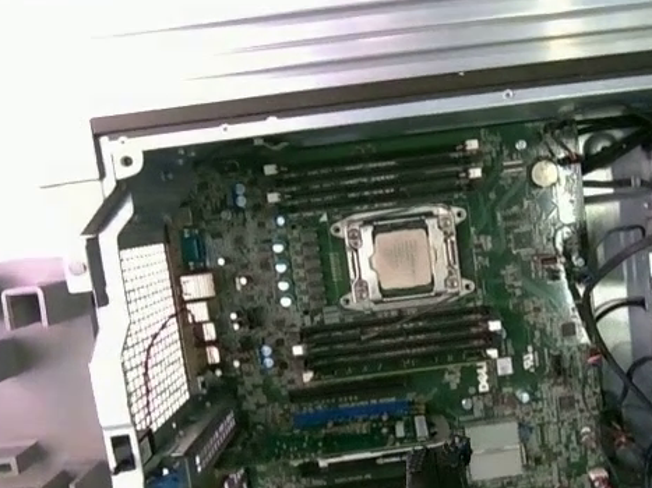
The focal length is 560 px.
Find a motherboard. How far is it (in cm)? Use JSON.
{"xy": [380, 306], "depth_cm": 42.7}
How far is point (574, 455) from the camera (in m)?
0.443
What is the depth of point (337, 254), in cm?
42.4
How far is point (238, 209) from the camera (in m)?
0.419
